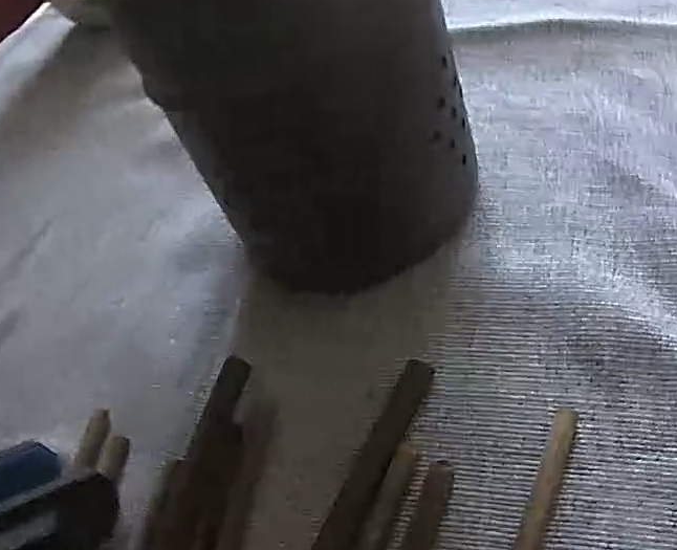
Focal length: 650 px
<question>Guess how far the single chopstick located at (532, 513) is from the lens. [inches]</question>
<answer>Somewhere near 4.9in.</answer>
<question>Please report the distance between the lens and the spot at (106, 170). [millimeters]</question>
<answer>Maybe 278mm.</answer>
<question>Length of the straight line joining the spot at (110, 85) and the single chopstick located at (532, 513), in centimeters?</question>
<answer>Estimated: 32.1cm.</answer>
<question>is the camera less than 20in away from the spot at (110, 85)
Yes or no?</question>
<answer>yes</answer>
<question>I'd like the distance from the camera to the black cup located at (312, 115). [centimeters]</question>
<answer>Its depth is about 13.8cm.</answer>
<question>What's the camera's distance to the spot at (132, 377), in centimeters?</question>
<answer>Somewhere near 19.1cm.</answer>
